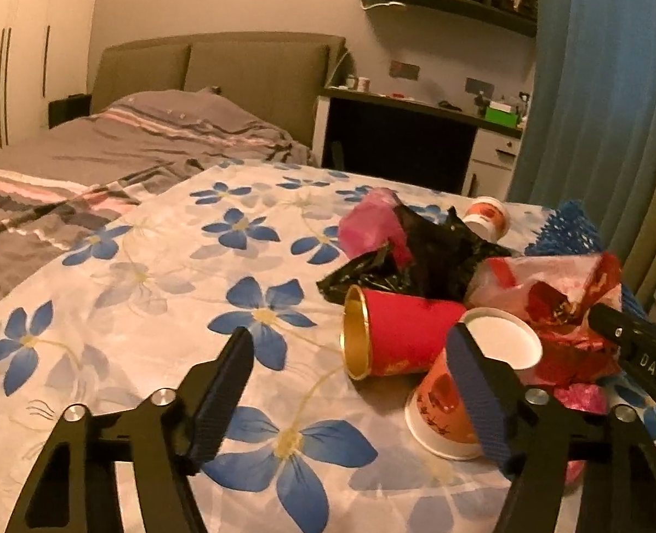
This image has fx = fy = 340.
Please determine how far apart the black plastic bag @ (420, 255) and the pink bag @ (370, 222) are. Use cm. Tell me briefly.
Roughly 11.2 cm.

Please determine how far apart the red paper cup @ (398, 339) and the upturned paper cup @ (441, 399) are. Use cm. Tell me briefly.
Roughly 4.7 cm.

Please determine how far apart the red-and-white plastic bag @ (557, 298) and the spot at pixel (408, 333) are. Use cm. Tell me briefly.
Roughly 11.0 cm.

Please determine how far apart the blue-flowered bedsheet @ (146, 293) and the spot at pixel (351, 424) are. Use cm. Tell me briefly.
Roughly 21.3 cm.

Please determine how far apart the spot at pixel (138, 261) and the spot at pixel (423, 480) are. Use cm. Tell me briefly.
Roughly 33.0 cm.

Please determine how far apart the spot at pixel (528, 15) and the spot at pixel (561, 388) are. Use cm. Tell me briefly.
Roughly 194.5 cm.

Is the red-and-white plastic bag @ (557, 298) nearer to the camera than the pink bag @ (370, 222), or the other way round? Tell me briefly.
The red-and-white plastic bag.

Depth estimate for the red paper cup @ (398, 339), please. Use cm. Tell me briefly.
Maybe 20.2 cm.

